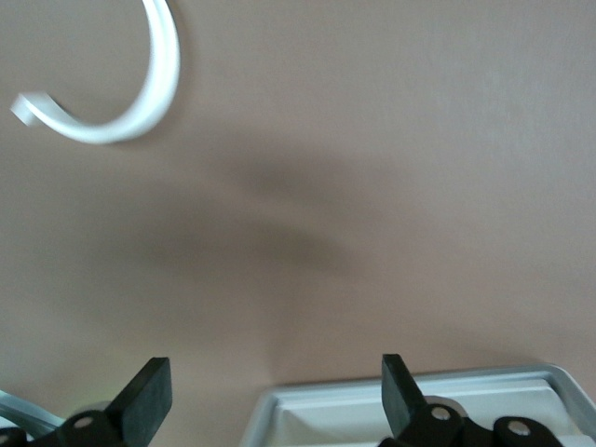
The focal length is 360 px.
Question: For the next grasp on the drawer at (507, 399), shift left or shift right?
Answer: To reach the drawer at (507, 399), the hand has to go right.

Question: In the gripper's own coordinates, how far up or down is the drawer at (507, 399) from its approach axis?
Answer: The gripper's vertical error to the drawer at (507, 399), expressed in its own frame, is 9.5cm down.

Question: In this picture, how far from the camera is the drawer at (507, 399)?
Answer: From the lens, the drawer at (507, 399) is about 30.4cm away.

